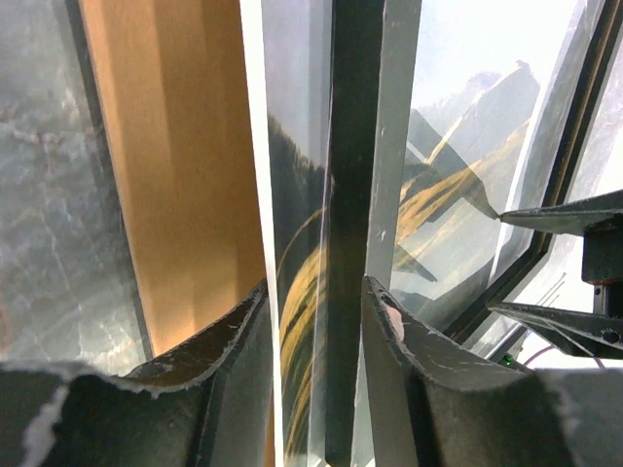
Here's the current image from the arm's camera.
Measured point to point, the surface at 201,188 and the surface at 523,27 are 226 mm apart.
From the viewpoint of this photo, the surface at 64,52 is 97 mm away.
The depth of the surface at 541,190 minus the depth of the surface at 201,188 comes out to 275 mm.
The distance separating the surface at 213,62 and the surface at 541,190 is roughly 385 mm.
In camera coordinates, the surface at 213,62 has a depth of 121 mm.
